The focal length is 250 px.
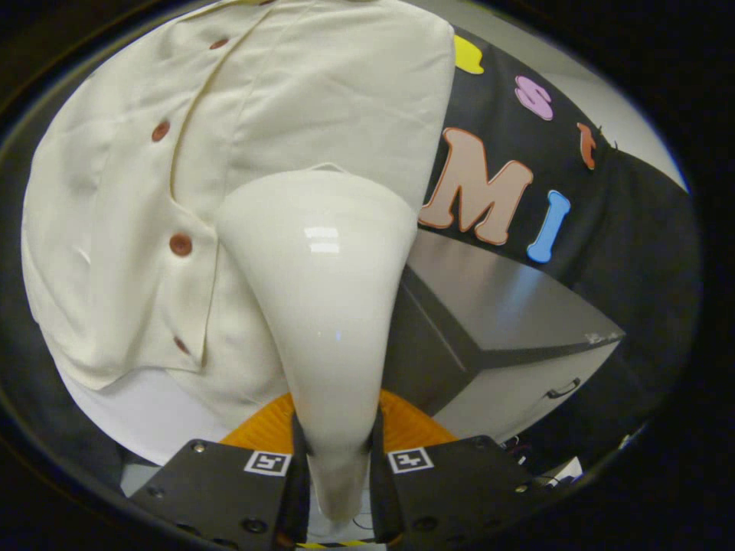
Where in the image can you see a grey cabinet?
[504, 305]

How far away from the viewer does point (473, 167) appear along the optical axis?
0.533 metres

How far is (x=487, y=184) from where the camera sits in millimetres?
562

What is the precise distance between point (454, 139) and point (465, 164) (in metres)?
0.079

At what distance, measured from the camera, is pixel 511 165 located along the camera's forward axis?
54.4 centimetres

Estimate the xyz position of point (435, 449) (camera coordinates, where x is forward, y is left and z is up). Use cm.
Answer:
(6.2, -2.6, -6.9)

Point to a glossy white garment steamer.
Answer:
[321,291]

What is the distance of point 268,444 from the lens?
0.224ft

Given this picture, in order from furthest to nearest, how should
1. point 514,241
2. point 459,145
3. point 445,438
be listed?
point 514,241, point 459,145, point 445,438

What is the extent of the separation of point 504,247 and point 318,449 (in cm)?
77.1

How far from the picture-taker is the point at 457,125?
1.542 ft

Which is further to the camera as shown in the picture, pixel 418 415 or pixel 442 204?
pixel 442 204

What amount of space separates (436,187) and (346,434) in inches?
23.22

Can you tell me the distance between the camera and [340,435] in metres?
0.082

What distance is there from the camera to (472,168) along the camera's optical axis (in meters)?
0.533

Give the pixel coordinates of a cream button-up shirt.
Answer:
(245, 154)

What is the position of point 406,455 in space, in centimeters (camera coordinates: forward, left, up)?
(6.1, -1.5, -6.9)

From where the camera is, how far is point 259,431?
76 millimetres

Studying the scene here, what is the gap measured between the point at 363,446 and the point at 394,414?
0.079 ft

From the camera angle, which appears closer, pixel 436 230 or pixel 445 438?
pixel 445 438
